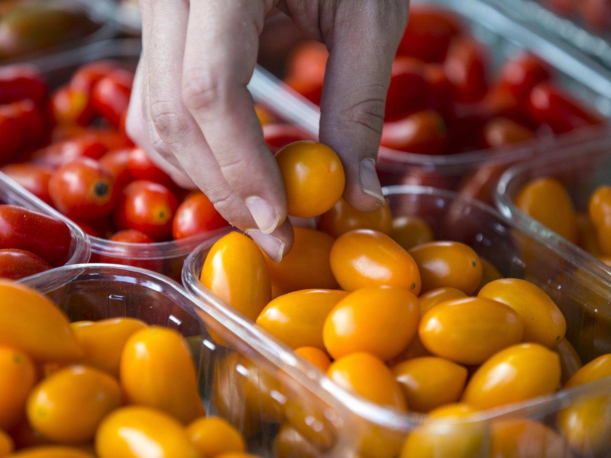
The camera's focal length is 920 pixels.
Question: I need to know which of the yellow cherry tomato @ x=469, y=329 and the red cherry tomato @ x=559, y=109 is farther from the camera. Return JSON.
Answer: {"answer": "red cherry tomato"}

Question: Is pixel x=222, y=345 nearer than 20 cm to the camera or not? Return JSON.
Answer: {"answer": false}

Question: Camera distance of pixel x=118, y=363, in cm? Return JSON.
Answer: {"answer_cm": 25.7}

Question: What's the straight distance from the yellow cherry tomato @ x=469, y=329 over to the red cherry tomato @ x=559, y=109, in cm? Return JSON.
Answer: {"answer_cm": 24.3}

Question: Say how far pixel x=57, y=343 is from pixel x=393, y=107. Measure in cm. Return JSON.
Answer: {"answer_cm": 24.1}

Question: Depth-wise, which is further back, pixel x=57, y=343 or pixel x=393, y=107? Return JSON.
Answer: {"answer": "pixel x=393, y=107"}

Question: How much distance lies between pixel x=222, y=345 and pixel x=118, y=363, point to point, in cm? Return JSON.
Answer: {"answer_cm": 3.3}

